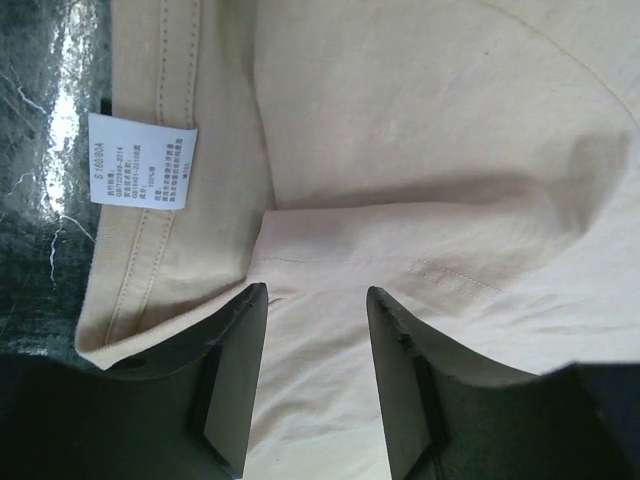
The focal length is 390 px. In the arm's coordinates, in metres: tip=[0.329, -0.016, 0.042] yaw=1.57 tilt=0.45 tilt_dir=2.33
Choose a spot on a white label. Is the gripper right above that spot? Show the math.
White label: pixel (142, 160)
Where the gripper would land: (301, 266)
Offset right in the image ≈ -0.052 m
Offset up in the image ≈ 0.050 m
Image right, in the arm's axes = (cos(yaw), sin(yaw)) = (cos(1.57), sin(1.57)) = (0.001, 1.000)
Image up, in the arm's axes = (-sin(yaw), cos(yaw)) = (-1.000, 0.001)
Move = offset right × image right + offset up × image up = -0.052 × (0.001, 1.000) + 0.050 × (-1.000, 0.001) = (-0.050, -0.052) m
Goal = tip + move = (0.329, -0.016) + (-0.050, -0.052) = (0.279, -0.068) m
Length of the move = √((-0.050)² + (-0.052)²) = 0.072 m
Lined up (within 0.02 m)? 0.072 ≥ 0.02, so no
